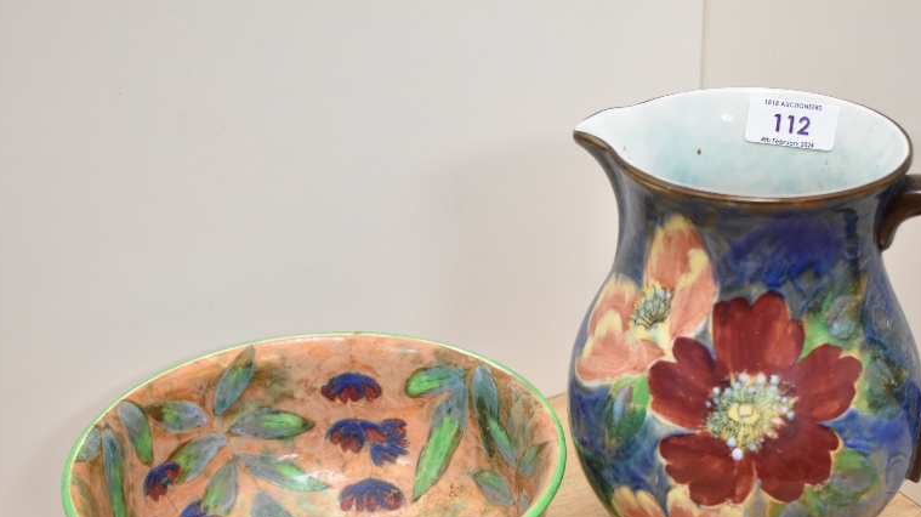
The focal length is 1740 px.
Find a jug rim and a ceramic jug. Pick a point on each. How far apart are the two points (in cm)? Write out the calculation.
Jug rim: pixel (745, 199), depth ≈ 63.4 cm
Ceramic jug: pixel (763, 370), depth ≈ 65.9 cm
Gap in the image plane ≈ 6.3 cm
Depth gap = 65.9 − 63.4 = 2.5 cm
Distance = √(gap in the image plane² + depth gap²) = √(6.3² + 2.5²) = 6.8 cm
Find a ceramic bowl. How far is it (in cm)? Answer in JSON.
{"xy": [318, 509], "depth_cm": 81.8}
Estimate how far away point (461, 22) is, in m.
0.83
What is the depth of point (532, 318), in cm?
93.2
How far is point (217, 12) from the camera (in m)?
0.77
